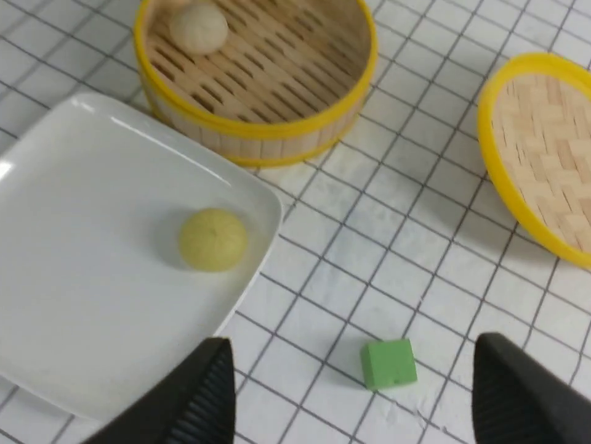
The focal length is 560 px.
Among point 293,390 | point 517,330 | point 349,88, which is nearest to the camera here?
point 293,390

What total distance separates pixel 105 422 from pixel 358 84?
1.149 ft

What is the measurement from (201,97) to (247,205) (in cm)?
11.6

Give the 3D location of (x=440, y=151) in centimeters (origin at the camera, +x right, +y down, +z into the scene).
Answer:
(14.8, -7.2, 56.5)

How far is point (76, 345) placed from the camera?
0.449m

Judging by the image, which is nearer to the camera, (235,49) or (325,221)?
(325,221)

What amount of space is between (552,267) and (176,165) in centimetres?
36.5

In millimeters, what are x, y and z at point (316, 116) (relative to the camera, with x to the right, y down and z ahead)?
(19, -92, 493)

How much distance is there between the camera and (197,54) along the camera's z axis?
0.559 meters

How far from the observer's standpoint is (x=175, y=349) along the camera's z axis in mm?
453

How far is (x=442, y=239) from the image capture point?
0.520 metres

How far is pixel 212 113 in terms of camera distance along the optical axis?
540 mm

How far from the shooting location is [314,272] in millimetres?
496

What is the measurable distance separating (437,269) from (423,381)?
0.104 meters

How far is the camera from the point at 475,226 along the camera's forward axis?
529 millimetres

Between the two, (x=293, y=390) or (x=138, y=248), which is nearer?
(x=293, y=390)

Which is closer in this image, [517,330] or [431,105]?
[517,330]

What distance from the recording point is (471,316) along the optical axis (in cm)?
48.8

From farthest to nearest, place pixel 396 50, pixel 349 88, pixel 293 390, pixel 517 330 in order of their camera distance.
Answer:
pixel 396 50
pixel 349 88
pixel 517 330
pixel 293 390

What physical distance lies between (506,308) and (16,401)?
409 millimetres

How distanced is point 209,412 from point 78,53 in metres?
0.560

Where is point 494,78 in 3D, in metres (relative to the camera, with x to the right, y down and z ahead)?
(0.187, -0.135, 0.519)

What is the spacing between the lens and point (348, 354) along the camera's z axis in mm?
466
